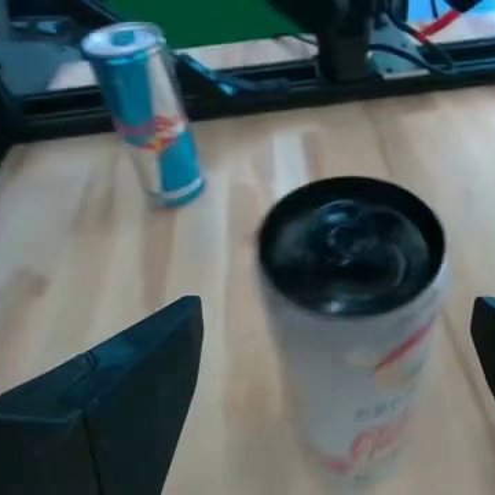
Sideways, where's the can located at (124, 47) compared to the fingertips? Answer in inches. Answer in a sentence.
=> The side offset from the fingertips to the can located at (124, 47) works out to 5.2 inches left.
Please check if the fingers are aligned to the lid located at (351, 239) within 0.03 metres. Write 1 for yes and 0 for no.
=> 1
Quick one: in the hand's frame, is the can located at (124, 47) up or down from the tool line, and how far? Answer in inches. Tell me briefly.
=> Go 3.0 inches up.
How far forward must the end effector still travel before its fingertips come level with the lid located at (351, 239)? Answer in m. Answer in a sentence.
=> Ignoring sideways offset, the lid located at (351, 239) is ahead of the fingertips along the gripper's axis by 0.027 metres.
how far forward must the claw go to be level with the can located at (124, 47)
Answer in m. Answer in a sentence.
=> In the pointing direction, the distance still to close between the jaws and the can located at (124, 47) is 0.225 metres.
